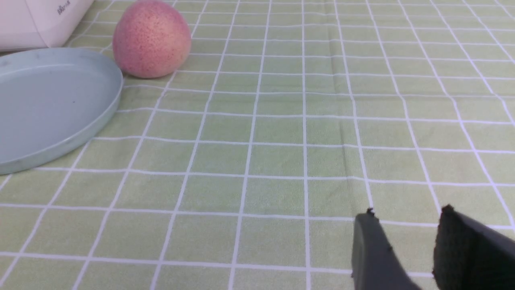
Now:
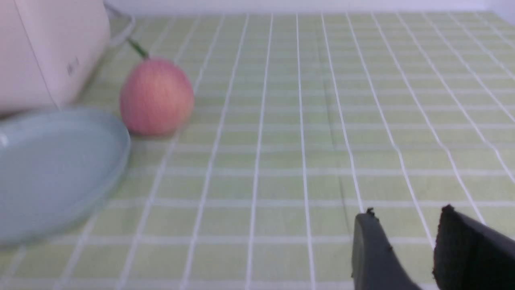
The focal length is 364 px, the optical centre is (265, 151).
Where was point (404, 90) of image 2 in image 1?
[411, 41]
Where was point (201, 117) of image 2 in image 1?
[199, 60]
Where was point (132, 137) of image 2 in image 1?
[125, 78]
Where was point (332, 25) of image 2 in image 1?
out of view
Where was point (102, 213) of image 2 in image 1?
[93, 148]
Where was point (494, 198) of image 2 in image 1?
[498, 146]
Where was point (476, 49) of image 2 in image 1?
[489, 5]
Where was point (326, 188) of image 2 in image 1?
[326, 132]
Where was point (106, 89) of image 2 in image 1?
[100, 30]
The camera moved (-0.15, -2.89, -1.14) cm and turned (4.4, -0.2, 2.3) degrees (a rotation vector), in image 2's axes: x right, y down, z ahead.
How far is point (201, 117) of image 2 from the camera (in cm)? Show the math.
Match in image 1: (199, 60)
Lens distortion: small
With the camera's turn undone = (199, 60) rotated by (-4.4, 0.2, -2.3) degrees = (198, 92)
Parallax in y = 92 − 117 = -25 px
Pixels from centre = 92 − 151 = -59 px
Depth = (focal length × move down − pixels from centre × move ahead) ÷ parallax = (364 × (-2.89) − (-59) × (-1.14)) ÷ (-25) = (-1051.96 − 67.26) ÷ (-25) = -1119.22 ÷ (-25) = 44.8 cm
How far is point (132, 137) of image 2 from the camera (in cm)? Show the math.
Match in image 1: (125, 78)
Lens distortion: small
With the camera's turn undone = (125, 78) rotated by (-4.4, 0.2, -2.3) degrees = (126, 112)
Parallax in y = 112 − 137 = -25 px
Pixels from centre = 112 − 151 = -39 px
Depth = (focal length × move down − pixels from centre × move ahead) ÷ parallax = (364 × (-2.89) − (-39) × (-1.14)) ÷ (-25) = (-1051.96 − 44.46) ÷ (-25) = -1096.42 ÷ (-25) = 43.9 cm
